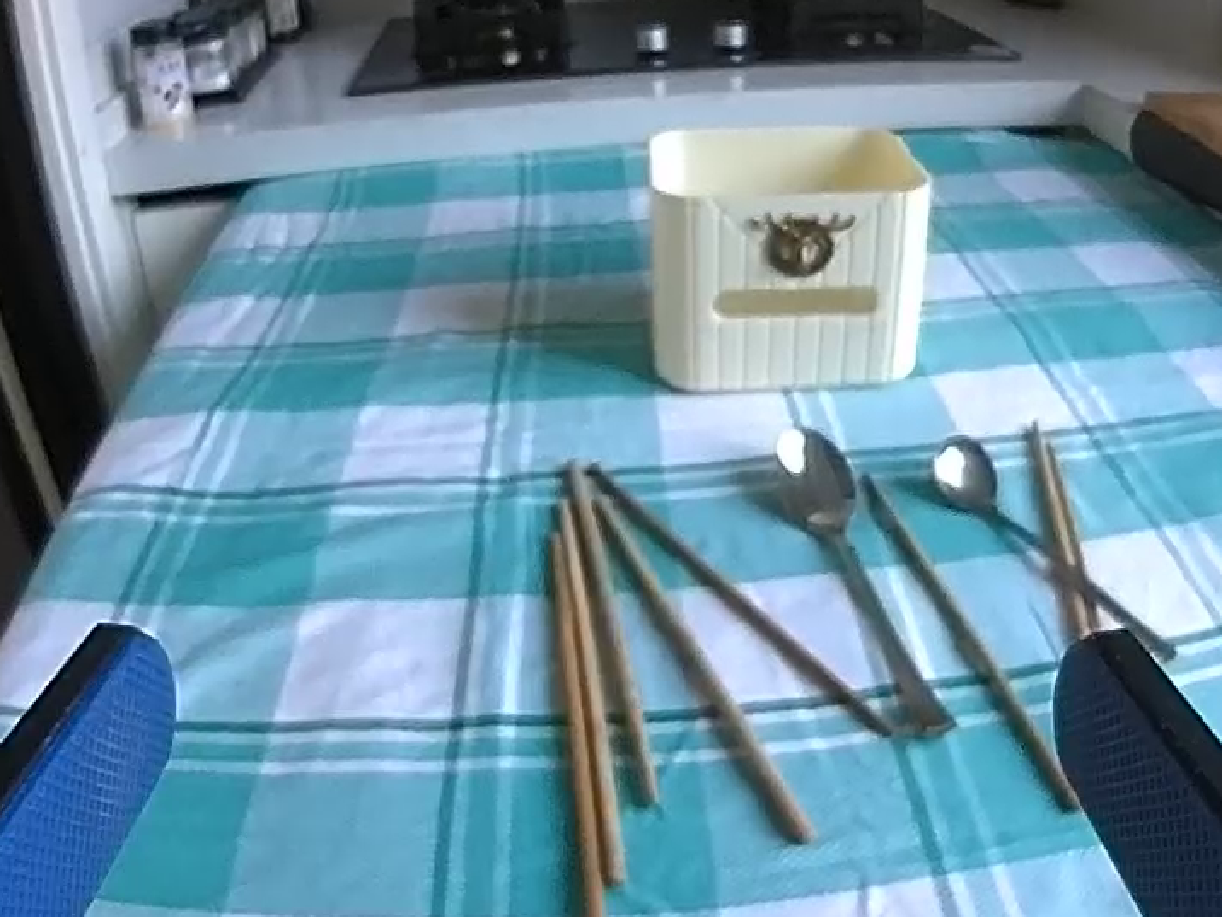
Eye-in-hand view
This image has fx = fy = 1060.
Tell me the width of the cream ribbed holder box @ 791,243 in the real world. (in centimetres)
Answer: 15.8cm
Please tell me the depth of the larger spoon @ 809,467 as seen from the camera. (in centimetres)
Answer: 52.6cm
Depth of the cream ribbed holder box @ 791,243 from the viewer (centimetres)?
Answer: 58.2cm
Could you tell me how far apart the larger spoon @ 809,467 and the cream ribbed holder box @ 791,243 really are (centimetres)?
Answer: 13.1cm
